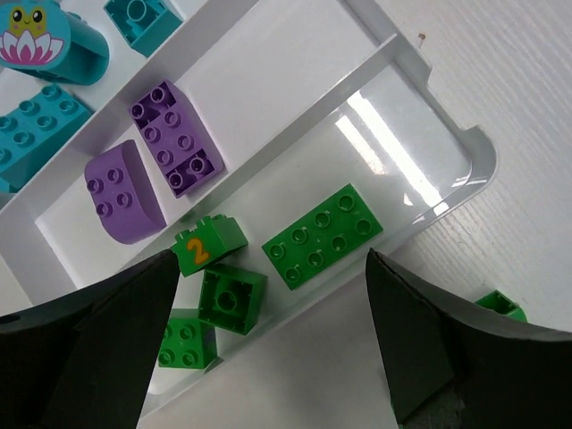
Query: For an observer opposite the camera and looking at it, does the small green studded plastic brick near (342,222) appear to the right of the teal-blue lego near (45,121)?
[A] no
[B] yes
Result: A
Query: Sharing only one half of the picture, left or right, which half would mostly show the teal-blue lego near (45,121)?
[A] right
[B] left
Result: B
